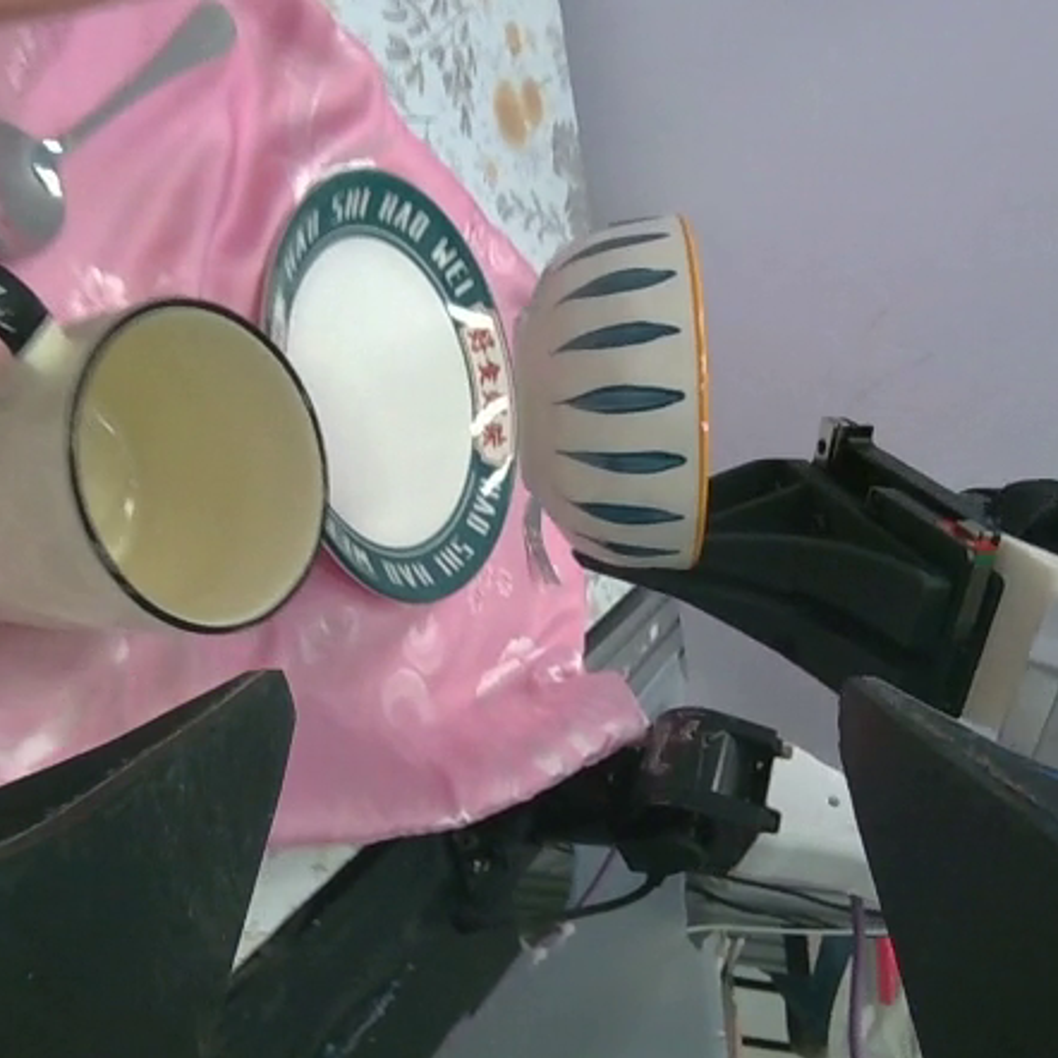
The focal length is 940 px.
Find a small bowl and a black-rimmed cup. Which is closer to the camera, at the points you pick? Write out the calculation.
Small bowl: pixel (613, 324), depth ~ 24.8 cm
Black-rimmed cup: pixel (118, 472), depth ~ 31.0 cm
Comparison: 24.8 < 31.0
Closer to the camera: small bowl
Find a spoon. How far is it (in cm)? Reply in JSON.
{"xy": [5, 173], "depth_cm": 26.6}
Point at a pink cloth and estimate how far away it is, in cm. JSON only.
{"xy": [441, 712], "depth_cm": 49.0}
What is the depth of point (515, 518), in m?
0.570
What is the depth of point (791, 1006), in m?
1.933
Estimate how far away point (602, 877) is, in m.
0.642
